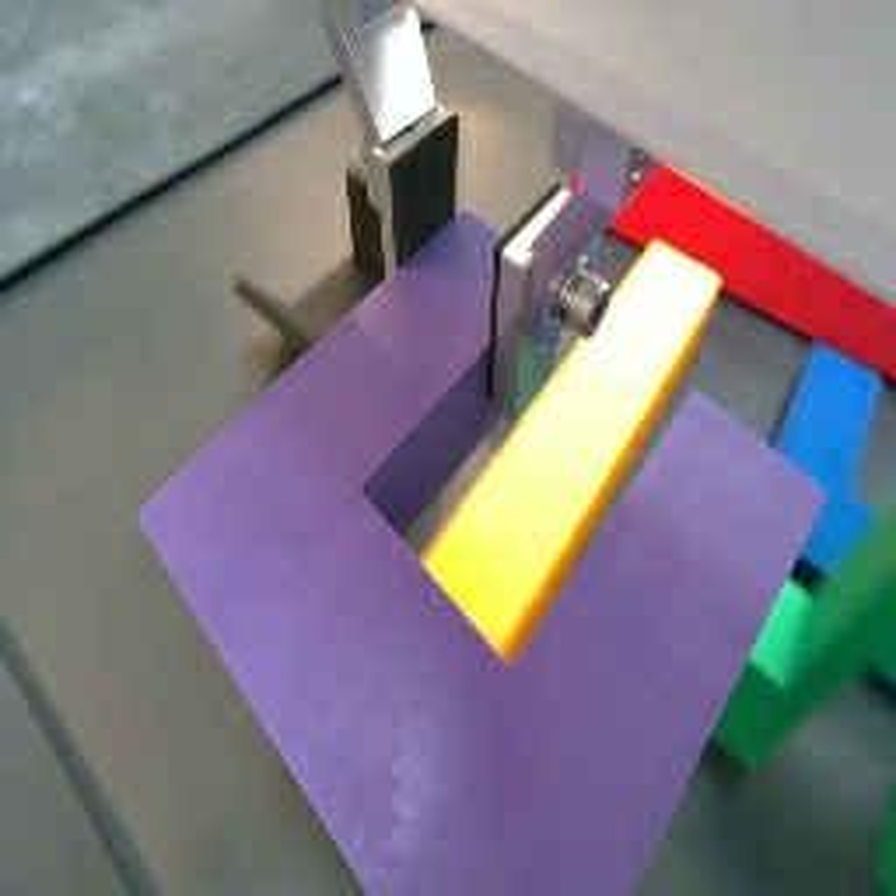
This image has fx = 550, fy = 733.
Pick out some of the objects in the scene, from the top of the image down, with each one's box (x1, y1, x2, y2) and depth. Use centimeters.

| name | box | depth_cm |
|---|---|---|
| red block | [612, 168, 896, 382] | 30.8 |
| yellow rectangular block | [424, 242, 721, 662] | 20.6 |
| blue block | [777, 343, 882, 574] | 24.0 |
| green block | [714, 508, 896, 766] | 16.0 |

